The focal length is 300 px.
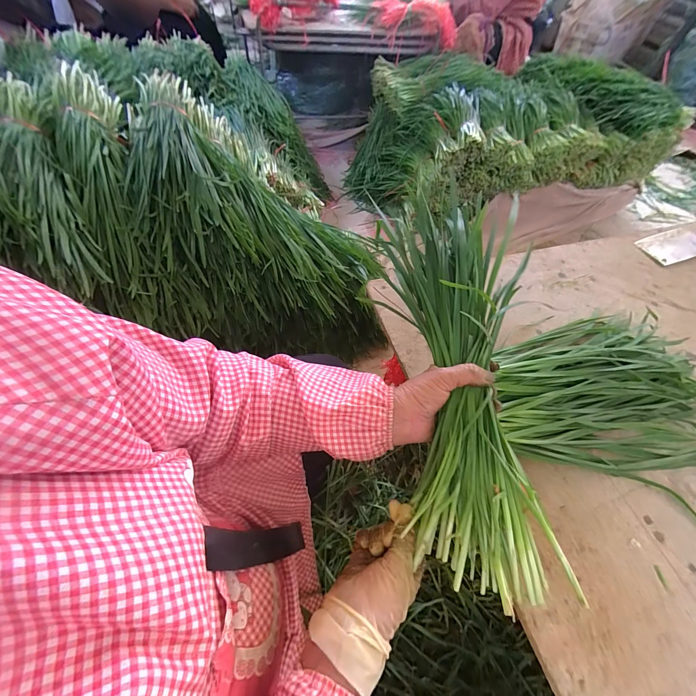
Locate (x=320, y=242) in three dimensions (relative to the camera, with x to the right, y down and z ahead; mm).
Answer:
(-69, -264, 745)

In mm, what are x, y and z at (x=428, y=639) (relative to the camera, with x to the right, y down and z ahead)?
(128, 464, 475)

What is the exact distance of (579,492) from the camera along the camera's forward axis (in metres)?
0.40

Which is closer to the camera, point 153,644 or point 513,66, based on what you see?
point 153,644

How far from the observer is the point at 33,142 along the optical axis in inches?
19.43

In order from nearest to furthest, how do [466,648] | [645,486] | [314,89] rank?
[645,486] → [466,648] → [314,89]

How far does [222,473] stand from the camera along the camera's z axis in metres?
0.33

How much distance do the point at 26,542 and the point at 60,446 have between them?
0.129 ft

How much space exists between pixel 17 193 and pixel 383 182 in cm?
110.6

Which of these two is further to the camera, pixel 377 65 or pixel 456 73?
pixel 377 65

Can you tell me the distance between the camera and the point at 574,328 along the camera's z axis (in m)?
0.54

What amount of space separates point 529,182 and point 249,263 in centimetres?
110.0

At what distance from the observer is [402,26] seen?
1163mm

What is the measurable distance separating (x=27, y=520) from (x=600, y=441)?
22.95 inches

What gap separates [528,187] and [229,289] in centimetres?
117.0

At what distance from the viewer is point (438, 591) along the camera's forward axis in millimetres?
503

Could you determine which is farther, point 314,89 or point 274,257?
point 314,89

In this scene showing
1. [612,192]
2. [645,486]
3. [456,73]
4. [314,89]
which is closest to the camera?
[645,486]

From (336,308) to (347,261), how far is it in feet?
0.42

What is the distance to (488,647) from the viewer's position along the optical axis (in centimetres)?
46.6

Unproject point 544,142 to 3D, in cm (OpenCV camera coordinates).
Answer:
(68.0, -71.3, 103.3)

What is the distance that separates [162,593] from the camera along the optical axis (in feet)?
0.51

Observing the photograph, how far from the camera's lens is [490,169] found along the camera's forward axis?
1.04m
